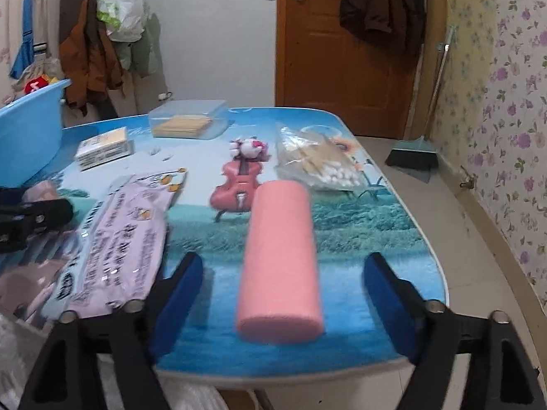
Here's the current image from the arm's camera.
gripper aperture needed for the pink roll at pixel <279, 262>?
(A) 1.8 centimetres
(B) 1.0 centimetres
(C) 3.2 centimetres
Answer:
C
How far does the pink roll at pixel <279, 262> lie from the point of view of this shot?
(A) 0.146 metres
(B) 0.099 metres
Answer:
B
